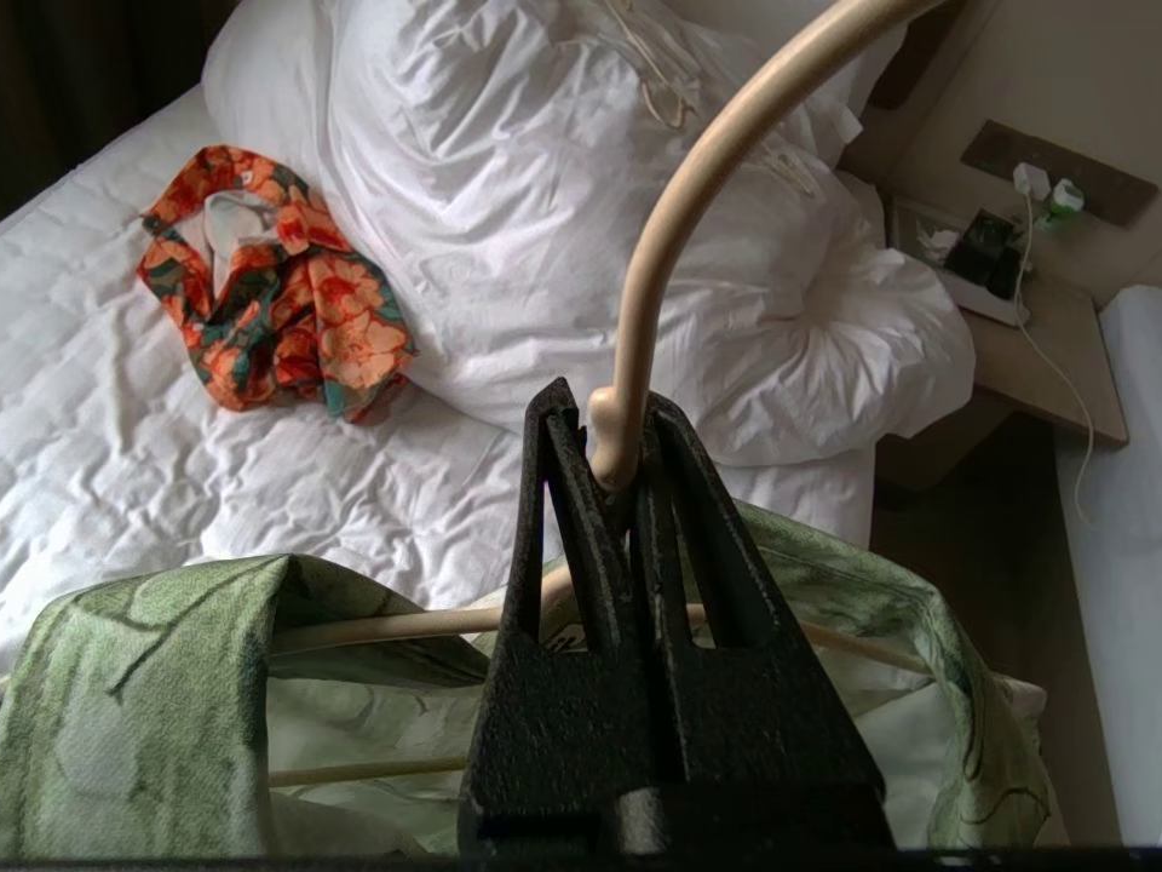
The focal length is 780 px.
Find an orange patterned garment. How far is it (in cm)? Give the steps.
Position in the image: (292, 328)
Opposite edges: (192, 358), (341, 235)
Apparent span = √((341 - 192)² + (358 - 235)²) = 193 px
Actual span ≈ 22.5 cm
Depth = focal length · actual span / apparent span = 780 · 22.5 / 193 = 90.9 cm
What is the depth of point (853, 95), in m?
1.28
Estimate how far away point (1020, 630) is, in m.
1.55
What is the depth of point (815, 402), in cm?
94.0
